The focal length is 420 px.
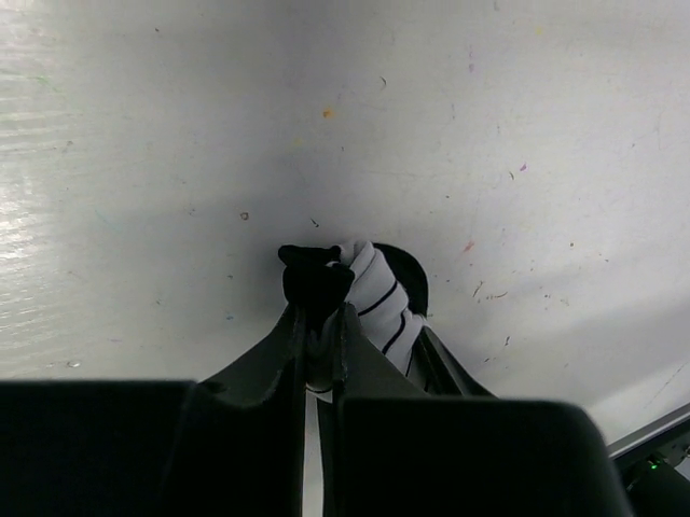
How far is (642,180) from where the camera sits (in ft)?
0.741

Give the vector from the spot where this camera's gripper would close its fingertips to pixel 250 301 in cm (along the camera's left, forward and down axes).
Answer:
(2.9, 0.8, -0.3)

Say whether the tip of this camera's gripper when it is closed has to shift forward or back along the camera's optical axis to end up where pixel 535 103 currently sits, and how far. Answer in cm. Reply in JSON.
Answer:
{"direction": "forward", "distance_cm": 2.2}

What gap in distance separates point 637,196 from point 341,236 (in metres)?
0.179

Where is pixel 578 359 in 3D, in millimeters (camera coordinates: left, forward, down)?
(-161, 287, 67)

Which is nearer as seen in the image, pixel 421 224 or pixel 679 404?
pixel 421 224

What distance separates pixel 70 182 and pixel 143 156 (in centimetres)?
2.1

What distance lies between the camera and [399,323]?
154 millimetres

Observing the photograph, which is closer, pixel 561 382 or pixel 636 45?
pixel 636 45

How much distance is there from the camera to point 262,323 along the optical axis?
0.538 ft

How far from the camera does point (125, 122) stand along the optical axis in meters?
0.115

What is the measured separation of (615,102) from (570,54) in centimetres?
4.1

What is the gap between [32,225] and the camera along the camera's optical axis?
0.382 feet

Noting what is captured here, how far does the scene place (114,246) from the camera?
0.128m

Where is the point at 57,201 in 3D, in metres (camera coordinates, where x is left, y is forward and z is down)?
(0.080, 0.117, -0.017)

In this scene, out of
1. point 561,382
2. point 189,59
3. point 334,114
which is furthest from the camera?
point 561,382

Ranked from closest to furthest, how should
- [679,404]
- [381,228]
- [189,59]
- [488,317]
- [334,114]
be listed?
[189,59] < [334,114] < [381,228] < [488,317] < [679,404]

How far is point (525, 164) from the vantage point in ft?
0.605

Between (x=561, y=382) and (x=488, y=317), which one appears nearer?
(x=488, y=317)

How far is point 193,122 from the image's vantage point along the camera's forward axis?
0.122 metres

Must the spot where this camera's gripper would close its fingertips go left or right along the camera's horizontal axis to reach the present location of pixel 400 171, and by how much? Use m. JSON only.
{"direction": "right", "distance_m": 0.027}

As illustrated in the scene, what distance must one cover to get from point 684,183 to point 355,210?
21.5 centimetres

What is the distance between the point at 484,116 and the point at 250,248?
0.338 feet

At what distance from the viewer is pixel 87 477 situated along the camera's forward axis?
0.030 m

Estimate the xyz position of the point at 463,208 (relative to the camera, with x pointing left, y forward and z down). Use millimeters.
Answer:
(-51, 181, -23)

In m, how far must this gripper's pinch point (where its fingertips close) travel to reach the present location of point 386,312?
0.022

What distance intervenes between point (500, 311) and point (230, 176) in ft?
0.526
